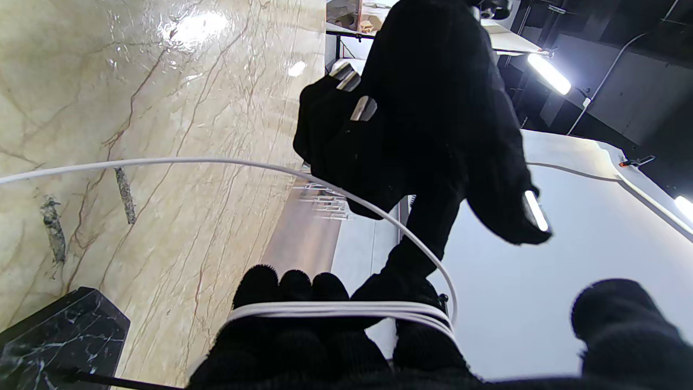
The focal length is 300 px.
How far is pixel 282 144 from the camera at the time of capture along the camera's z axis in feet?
1.994

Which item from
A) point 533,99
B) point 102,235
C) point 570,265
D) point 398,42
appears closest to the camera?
point 398,42

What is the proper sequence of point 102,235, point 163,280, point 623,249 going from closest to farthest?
point 102,235 < point 163,280 < point 623,249

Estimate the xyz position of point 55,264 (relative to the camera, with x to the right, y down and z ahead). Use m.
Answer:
(-0.173, 0.041, 0.173)

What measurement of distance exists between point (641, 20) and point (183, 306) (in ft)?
14.085

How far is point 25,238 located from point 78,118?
2.87 inches

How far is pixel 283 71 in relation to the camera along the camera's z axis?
1.770ft

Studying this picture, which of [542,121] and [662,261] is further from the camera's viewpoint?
[542,121]

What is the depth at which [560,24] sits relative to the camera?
3716 mm

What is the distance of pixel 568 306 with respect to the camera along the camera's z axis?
0.643m

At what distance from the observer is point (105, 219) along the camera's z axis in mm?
205

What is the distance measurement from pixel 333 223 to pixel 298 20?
45.8cm

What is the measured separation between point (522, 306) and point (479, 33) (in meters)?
0.669

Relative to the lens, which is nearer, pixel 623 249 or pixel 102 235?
pixel 102 235

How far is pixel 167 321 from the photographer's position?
293 mm

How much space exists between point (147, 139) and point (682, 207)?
146.4 cm

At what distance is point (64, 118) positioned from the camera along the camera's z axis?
0.166 m

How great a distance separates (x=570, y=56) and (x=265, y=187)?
4.197 metres

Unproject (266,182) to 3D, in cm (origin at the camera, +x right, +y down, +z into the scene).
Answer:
(-14.6, -2.3, 53.9)

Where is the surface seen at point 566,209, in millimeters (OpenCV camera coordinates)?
(673, 44, 900)

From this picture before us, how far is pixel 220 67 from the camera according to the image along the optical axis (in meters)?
0.325

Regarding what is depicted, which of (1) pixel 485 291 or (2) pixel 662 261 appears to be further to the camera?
(2) pixel 662 261

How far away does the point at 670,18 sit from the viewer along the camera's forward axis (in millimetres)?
2553
